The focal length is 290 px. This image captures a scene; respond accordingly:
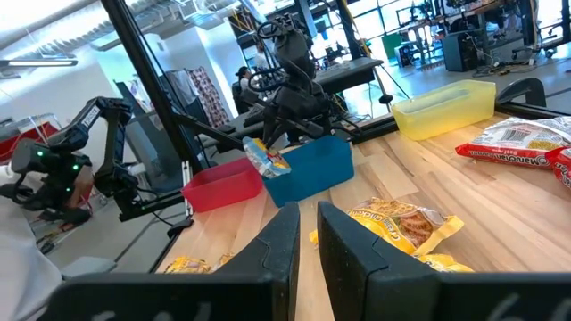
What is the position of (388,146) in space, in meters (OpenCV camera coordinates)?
(0.239, -0.038, 0.658)

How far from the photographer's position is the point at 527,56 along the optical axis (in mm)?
3485

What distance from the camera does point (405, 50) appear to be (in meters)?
4.30

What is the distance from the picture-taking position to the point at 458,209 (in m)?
0.38

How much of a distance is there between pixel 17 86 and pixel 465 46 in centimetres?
604.4

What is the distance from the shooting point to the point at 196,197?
2.218ft

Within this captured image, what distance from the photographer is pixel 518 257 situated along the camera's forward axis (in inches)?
11.12

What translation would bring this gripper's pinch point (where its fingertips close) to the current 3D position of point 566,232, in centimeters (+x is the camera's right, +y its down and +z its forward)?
(27.4, 5.1, 18.0)

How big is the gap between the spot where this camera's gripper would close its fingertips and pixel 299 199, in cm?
46.3

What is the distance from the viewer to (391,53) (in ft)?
14.16

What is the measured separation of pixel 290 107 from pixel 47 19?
186.00 inches

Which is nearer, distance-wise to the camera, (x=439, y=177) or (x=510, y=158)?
(x=510, y=158)

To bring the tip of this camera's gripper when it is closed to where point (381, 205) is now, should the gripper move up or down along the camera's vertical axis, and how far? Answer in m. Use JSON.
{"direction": "down", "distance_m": 0.037}

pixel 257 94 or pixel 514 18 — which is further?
pixel 514 18

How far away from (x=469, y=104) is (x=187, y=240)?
0.64m

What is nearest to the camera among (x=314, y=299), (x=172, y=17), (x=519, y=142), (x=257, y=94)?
(x=314, y=299)

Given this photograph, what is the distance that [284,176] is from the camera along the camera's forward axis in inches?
21.56

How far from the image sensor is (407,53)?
4.31 meters

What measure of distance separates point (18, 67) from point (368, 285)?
5.37m

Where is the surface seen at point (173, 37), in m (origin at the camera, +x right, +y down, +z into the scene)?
(-1.662, -1.909, 4.360)

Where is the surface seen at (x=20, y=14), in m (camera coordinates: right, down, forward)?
(-3.268, -1.846, 3.585)

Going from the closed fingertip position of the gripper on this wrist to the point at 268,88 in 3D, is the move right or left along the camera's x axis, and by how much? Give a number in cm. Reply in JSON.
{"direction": "left", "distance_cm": 3.8}

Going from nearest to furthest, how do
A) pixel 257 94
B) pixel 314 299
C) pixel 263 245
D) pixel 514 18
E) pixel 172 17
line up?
pixel 263 245, pixel 314 299, pixel 257 94, pixel 514 18, pixel 172 17

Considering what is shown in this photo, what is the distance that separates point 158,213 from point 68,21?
440.7 cm

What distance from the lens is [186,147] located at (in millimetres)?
767

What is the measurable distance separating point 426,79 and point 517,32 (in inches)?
47.15

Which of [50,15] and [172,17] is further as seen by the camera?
[172,17]
